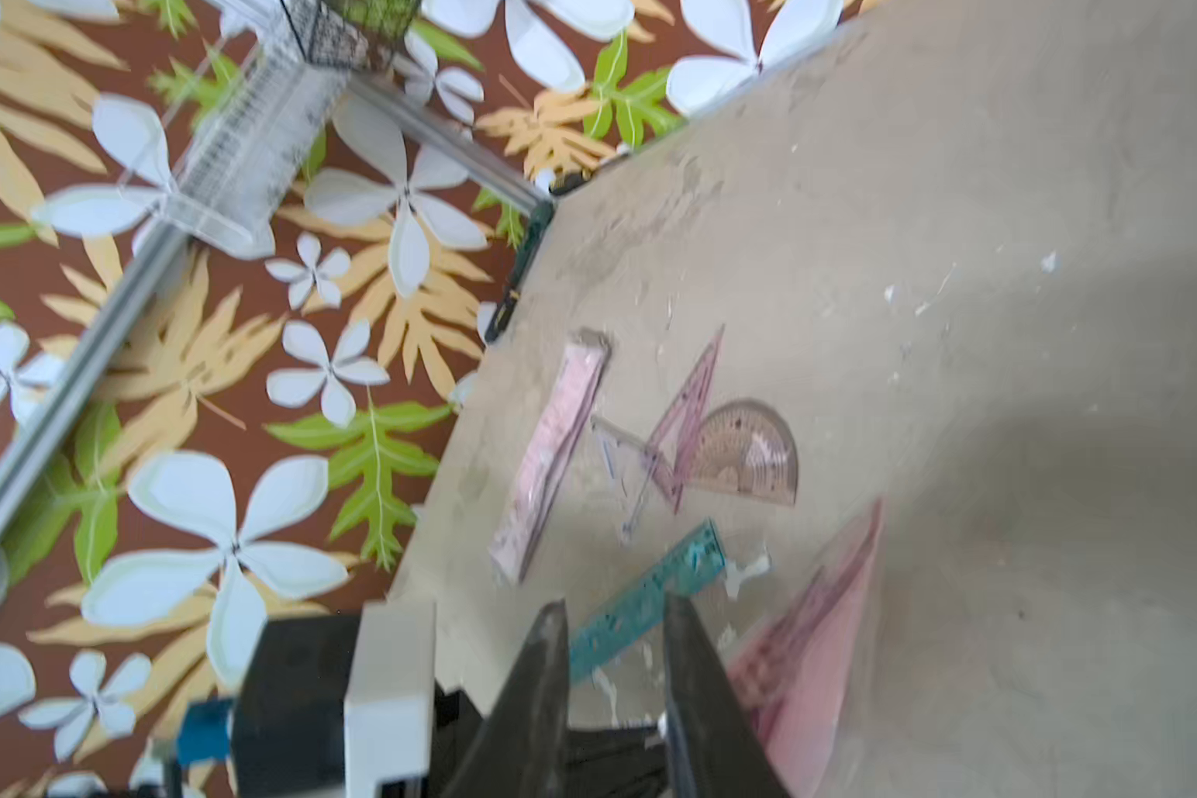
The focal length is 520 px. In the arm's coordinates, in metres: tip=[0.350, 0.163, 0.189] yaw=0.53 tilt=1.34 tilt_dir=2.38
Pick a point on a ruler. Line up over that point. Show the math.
Ruler: at (689, 566)
Going straight down, the gripper lands at: (1009, 742)
Error right in the picture ≈ -0.139 m
Error up in the picture ≈ 0.094 m
Picture right, in the arm's axes = (cos(yaw), sin(yaw)) = (cos(0.53), sin(0.53)) = (0.863, 0.506)
Picture up, in the arm's axes = (-sin(yaw), cos(yaw)) = (-0.506, 0.863)
Move = error right × picture right + error up × picture up = -0.139 × (0.863, 0.506) + 0.094 × (-0.506, 0.863) = (-0.168, 0.011) m
Target = tip + move = (0.350, 0.163) + (-0.168, 0.011) = (0.182, 0.174) m
Distance to move = √((-0.168)² + 0.011²) = 0.168 m
Lined up already (within 0.02 m)? 0.168 ≥ 0.02, so no
